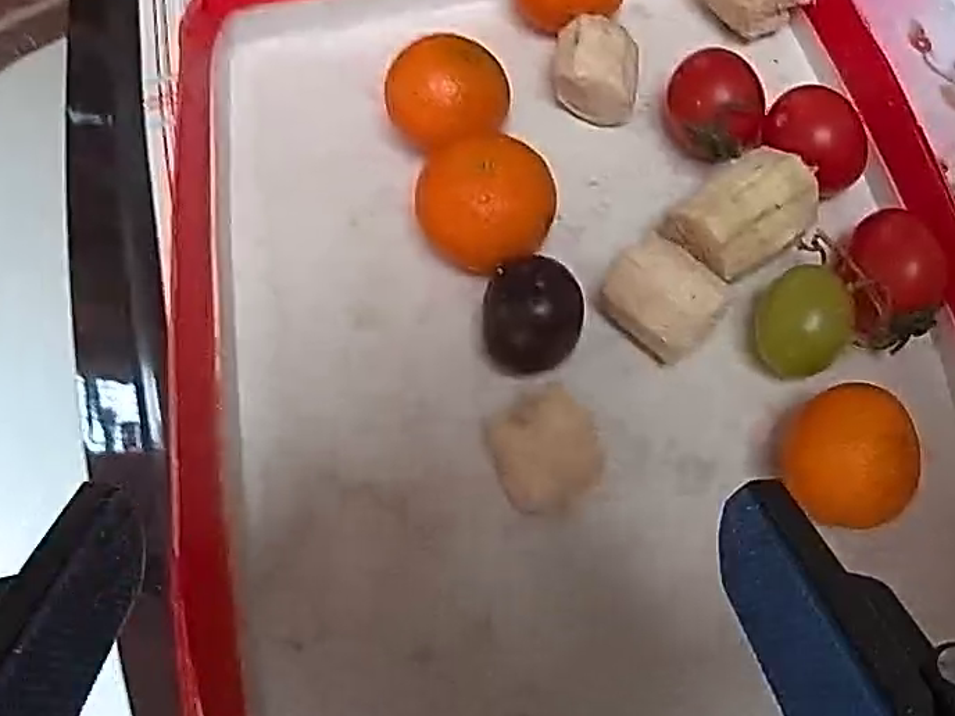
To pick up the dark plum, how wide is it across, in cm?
About 2.5 centimeters
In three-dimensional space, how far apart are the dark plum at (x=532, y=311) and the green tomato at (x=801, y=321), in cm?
About 6.8 centimeters
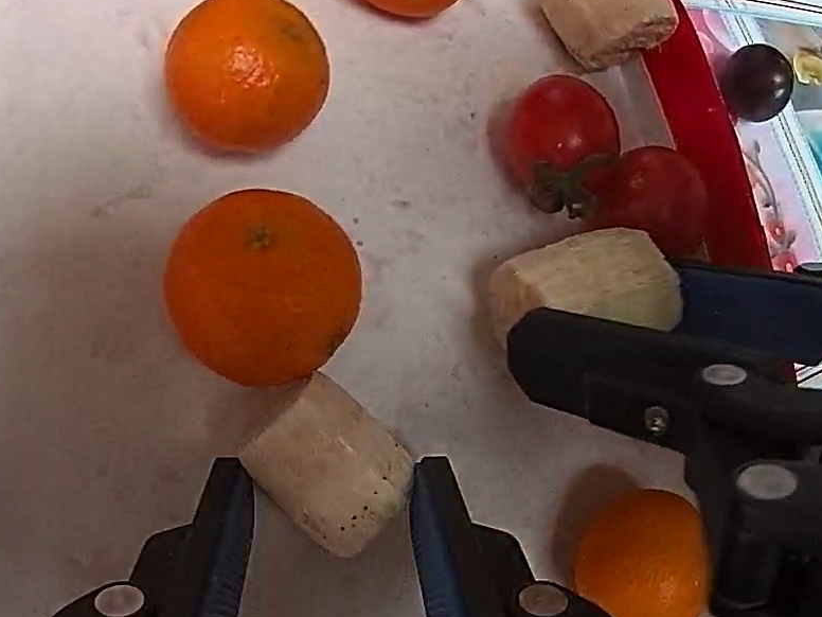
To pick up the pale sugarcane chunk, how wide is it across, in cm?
About 2.7 centimeters
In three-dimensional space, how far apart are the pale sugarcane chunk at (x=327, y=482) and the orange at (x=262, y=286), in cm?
About 3.5 centimeters
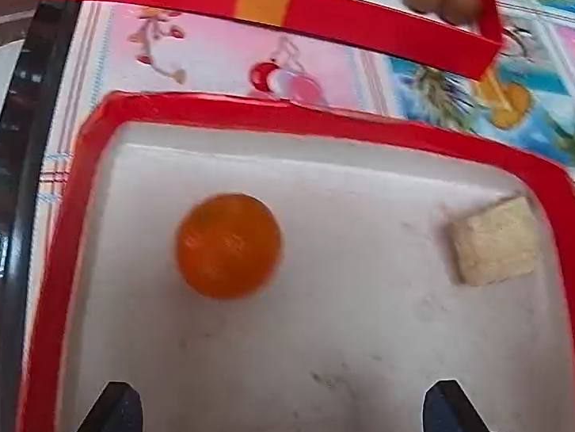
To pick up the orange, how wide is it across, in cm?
About 3.4 centimeters
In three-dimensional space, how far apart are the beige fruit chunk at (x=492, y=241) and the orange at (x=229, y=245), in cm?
About 9.5 centimeters
